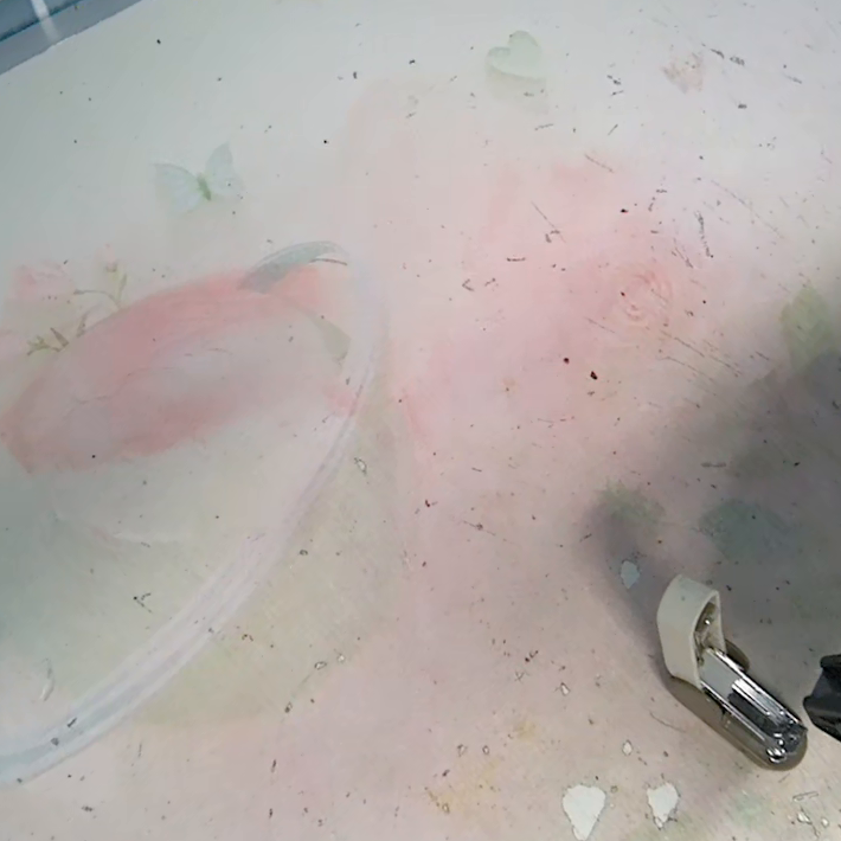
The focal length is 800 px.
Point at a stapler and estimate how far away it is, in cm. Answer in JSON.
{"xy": [727, 678], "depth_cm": 34.6}
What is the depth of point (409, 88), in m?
0.45
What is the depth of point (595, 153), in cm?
45.3
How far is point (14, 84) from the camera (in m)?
0.43
